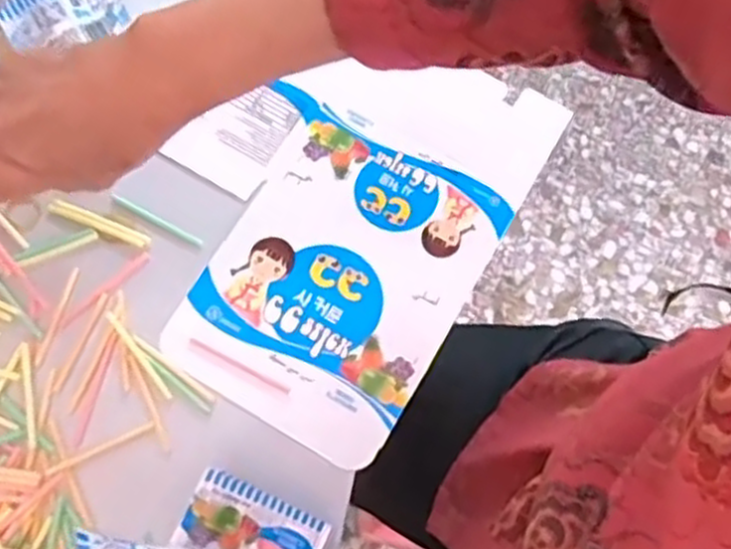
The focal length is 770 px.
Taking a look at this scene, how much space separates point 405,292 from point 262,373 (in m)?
0.094

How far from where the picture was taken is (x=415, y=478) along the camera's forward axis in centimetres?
61.7

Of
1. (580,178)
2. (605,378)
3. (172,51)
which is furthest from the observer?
(580,178)

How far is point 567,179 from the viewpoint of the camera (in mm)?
1249

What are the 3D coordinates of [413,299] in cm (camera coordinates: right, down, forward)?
(2.8, 1.5, 44.7)

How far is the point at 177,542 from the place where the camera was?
14.92 inches

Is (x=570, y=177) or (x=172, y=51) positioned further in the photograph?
(x=570, y=177)

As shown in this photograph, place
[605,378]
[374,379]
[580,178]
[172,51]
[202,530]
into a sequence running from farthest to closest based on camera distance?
[580,178] > [605,378] > [374,379] > [202,530] > [172,51]

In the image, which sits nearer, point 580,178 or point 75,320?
point 75,320

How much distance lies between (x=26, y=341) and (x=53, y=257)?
0.167 ft

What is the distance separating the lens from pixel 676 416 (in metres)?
0.345

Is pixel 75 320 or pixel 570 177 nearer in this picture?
pixel 75 320

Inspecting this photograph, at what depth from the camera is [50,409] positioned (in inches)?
16.46

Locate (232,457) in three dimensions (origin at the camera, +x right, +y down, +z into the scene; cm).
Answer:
(-7.2, 9.9, 41.9)

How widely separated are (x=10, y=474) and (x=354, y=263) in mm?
215

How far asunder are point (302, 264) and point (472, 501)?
20.8cm

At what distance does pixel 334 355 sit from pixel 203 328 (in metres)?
0.076

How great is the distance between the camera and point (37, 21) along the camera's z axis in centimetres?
45.1

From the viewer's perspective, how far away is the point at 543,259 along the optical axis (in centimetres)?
117.3

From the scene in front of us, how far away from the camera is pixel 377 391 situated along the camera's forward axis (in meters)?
0.430

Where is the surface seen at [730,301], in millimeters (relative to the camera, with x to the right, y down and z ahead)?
(545, 41, 1154)

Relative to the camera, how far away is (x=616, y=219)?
1.218 metres

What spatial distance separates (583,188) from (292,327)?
0.907 m
